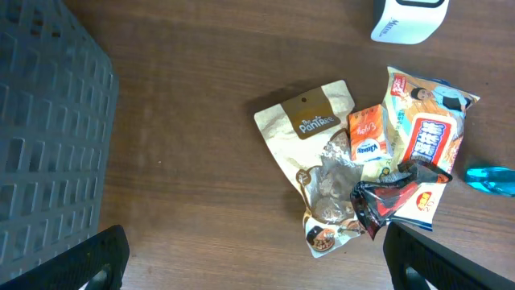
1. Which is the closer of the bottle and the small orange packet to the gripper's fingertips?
small orange packet
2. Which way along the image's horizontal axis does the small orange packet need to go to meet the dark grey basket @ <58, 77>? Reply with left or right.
left
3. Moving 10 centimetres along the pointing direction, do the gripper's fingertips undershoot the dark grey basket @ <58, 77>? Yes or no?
yes
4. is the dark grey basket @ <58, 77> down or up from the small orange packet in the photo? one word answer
up
